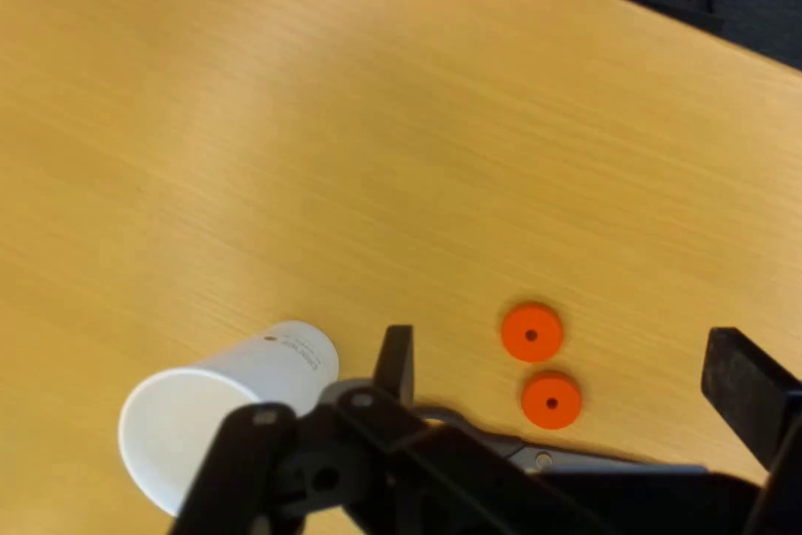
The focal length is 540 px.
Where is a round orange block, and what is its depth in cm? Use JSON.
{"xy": [549, 392], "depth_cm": 33.7}
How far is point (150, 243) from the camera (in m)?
0.366
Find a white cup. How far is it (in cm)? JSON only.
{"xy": [279, 366], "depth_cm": 29.2}
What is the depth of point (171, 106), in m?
0.340
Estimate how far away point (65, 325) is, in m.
0.394
